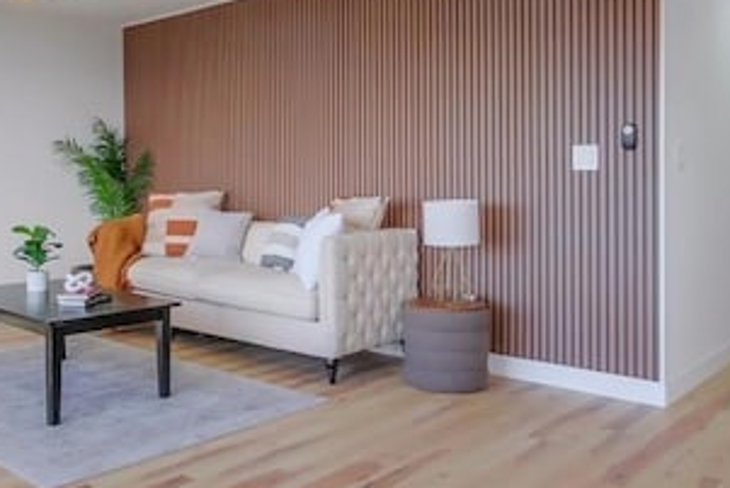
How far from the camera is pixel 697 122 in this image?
4699 millimetres

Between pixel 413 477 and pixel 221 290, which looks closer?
pixel 413 477

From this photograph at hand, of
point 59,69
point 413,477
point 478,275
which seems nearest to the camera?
point 413,477

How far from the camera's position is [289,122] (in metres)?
5.77

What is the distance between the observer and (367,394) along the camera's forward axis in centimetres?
434

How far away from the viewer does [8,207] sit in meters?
6.06

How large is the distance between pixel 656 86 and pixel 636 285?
101 centimetres

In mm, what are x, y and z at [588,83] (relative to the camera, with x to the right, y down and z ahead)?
(1155, -864, 4468)

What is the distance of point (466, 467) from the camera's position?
3.37m

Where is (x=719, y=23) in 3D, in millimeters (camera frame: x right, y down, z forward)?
(2019, -1305, 5004)

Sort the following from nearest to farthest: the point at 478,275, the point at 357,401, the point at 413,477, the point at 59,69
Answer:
the point at 413,477 < the point at 357,401 < the point at 478,275 < the point at 59,69

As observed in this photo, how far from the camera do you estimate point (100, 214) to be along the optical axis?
22.3 ft

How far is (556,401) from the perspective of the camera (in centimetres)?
437

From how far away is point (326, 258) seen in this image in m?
4.42

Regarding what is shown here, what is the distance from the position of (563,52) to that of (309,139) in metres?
1.88

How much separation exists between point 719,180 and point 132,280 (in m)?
3.80

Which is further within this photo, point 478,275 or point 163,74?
point 163,74

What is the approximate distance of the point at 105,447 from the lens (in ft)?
10.8

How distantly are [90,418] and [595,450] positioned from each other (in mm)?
2212

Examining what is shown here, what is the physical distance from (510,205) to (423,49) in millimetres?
1113

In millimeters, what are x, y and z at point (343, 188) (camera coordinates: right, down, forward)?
(-166, -388, 5517)

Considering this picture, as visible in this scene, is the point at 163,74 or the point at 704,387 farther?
the point at 163,74

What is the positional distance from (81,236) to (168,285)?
180cm
